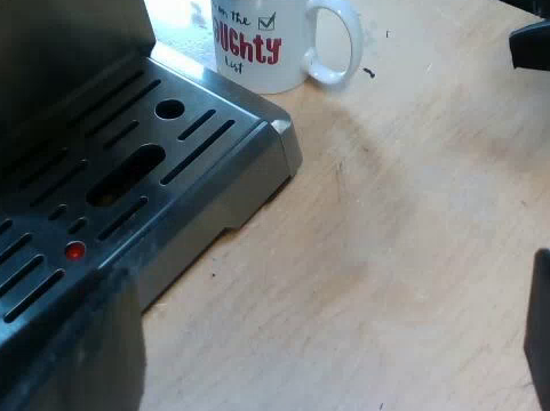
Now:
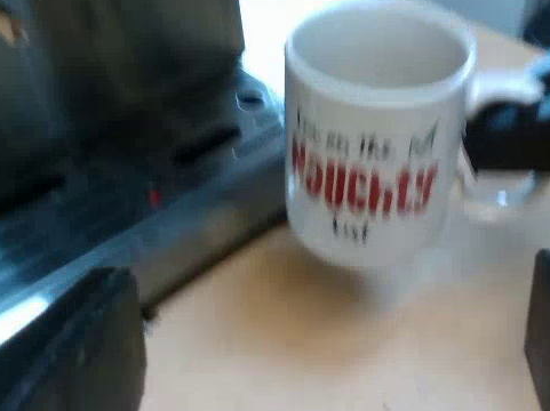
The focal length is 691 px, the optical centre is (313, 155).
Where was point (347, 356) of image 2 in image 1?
[307, 394]
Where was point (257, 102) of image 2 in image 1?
[176, 108]
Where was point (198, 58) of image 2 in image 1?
[101, 60]
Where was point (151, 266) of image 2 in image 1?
hidden
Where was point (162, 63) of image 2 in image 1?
[60, 75]
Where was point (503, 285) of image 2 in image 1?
[457, 283]
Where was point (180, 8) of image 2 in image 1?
[71, 13]
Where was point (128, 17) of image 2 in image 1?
[11, 39]
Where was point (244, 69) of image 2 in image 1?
[156, 64]
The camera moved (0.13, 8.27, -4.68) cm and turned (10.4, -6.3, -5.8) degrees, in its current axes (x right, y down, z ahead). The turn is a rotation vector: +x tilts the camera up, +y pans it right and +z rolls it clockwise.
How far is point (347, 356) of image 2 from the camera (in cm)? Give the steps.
In image 1: (307, 394)
Lens distortion: small
Corrected for the turn = (307, 394) rotated by (-10.4, 6.3, 5.8) degrees = (353, 549)
Disparity in y = 549 - 356 = 193 px
Pixels from centre = 549 - 155 = 394 px
Depth = (focal length * move down - pixels from centre * move ahead) / disparity = (691 * 8.27 - 394 * (-4.68)) / 193 = (5714.57 - (-1843.92)) / 193 = 7558.49 / 193 = 39.2 cm
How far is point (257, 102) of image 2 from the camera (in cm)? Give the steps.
In image 1: (176, 108)
Lens distortion: small
Corrected for the turn = (176, 108) rotated by (-10.4, 6.3, 5.8) degrees = (252, 224)
Disparity in y = 224 - 102 = 122 px
Pixels from centre = 224 - 155 = 69 px
Depth = (focal length * move down - pixels from centre * move ahead) / disparity = (691 * 8.27 - 69 * (-4.68)) / 122 = (5714.57 - (-322.92)) / 122 = 6037.49 / 122 = 49.5 cm
